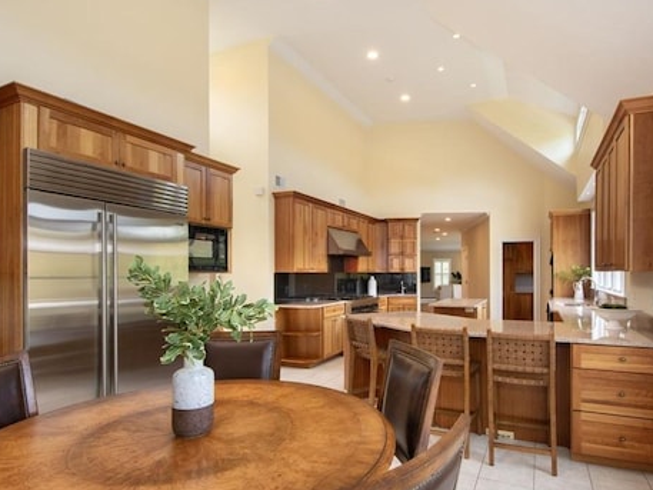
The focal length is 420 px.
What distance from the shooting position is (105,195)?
2975mm

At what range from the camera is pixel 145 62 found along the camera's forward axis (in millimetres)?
3823

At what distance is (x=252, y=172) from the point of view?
19.1 ft

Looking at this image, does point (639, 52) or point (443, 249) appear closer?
point (639, 52)

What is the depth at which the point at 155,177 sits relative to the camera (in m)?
3.42

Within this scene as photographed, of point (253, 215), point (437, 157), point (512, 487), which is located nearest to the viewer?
point (512, 487)

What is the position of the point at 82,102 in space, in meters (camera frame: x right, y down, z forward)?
(-1.81, -1.07, 3.30)

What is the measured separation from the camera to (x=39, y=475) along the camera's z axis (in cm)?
118

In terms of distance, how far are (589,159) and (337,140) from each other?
4.29m

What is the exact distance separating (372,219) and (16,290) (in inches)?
267

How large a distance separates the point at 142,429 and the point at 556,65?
3.90 m

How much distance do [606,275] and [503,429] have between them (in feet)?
12.7

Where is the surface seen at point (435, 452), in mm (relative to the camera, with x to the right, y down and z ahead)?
(211, 399, 784)

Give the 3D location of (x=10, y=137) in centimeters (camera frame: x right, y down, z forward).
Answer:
(-183, -62, 262)

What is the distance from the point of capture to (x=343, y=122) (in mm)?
8220

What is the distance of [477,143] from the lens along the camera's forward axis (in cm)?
851

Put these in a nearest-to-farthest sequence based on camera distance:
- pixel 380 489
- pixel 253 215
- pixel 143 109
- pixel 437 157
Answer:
pixel 380 489 → pixel 143 109 → pixel 253 215 → pixel 437 157

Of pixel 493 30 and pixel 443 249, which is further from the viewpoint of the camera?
pixel 443 249

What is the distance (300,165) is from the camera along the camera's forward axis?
21.9ft

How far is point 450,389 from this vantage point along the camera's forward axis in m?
3.30

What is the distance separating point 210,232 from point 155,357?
5.73ft

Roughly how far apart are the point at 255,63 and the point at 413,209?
4.59 meters
